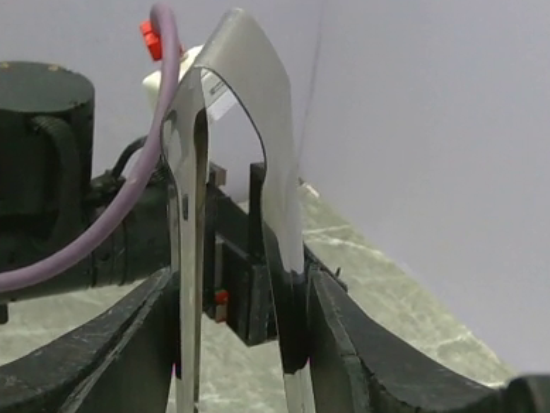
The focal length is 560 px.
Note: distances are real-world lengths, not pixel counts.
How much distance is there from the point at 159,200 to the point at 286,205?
195 millimetres

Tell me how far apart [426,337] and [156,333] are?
1.877 feet

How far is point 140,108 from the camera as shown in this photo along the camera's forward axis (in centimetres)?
69.0

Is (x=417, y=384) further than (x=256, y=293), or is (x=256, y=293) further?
(x=256, y=293)

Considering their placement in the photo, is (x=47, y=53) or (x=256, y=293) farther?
(x=47, y=53)

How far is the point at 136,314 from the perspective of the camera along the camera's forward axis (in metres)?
0.108

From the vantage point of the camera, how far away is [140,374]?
0.104 meters

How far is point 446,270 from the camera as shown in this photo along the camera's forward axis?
679mm

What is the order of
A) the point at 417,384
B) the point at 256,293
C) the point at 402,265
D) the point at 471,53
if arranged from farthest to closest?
1. the point at 402,265
2. the point at 471,53
3. the point at 256,293
4. the point at 417,384

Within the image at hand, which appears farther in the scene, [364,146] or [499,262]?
[364,146]

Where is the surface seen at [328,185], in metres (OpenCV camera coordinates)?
(0.081, -0.031, 0.842)

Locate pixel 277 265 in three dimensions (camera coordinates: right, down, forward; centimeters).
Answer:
(0.1, 1.3, 12.4)

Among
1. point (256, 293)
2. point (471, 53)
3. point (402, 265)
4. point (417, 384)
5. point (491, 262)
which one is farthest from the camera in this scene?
point (402, 265)

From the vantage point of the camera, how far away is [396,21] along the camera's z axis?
65.8cm

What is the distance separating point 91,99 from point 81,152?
0.081 feet

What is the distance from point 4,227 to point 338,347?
0.219m

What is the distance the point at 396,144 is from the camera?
70.4 centimetres

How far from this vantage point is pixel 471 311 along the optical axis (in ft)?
2.154

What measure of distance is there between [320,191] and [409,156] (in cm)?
20.0

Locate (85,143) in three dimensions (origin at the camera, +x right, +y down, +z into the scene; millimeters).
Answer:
(-88, -29, 255)

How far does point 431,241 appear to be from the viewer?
0.688 metres

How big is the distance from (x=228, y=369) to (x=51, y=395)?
1.746 ft

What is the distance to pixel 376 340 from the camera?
0.095 meters
